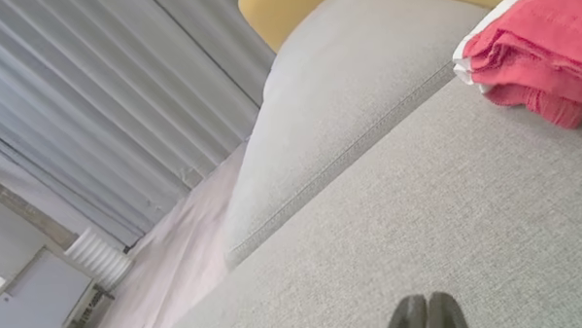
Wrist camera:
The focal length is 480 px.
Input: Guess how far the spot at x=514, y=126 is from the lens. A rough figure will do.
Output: around 27 centimeters
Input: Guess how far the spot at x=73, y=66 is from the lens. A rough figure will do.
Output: around 392 centimeters
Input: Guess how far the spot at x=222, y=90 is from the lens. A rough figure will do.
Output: around 399 centimeters
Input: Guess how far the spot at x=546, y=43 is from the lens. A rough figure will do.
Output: around 20 centimeters
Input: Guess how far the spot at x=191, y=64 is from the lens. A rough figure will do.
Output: around 393 centimeters
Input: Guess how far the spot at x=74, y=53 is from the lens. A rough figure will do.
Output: around 389 centimeters
